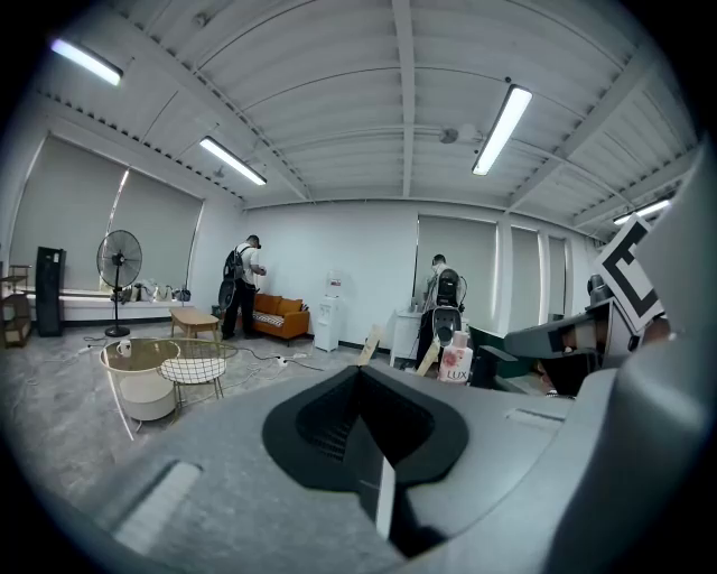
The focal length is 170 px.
What's the distance to the surface at (446,225) from the camera position?
Answer: 2.82 meters.
What is the depth value of the surface at (222,198)?
Answer: 3.08 meters.
What's the camera-distance offset of the surface at (331,206) beyond the surface at (453,187)?
Answer: 0.79 meters.
Tell me the distance from the camera to the surface at (198,290).
Answer: 2.92 meters.
Based on this photo, what's the distance between the surface at (453,187) and the surface at (240,359)?
Answer: 4.11 meters.
I need the actual distance from the surface at (222,198) to the surface at (473,153), not the on-screen one.
Answer: 4.87 meters.
Straight-line distance, the surface at (446,225) to the surface at (331,206)?
Answer: 2.27 meters.
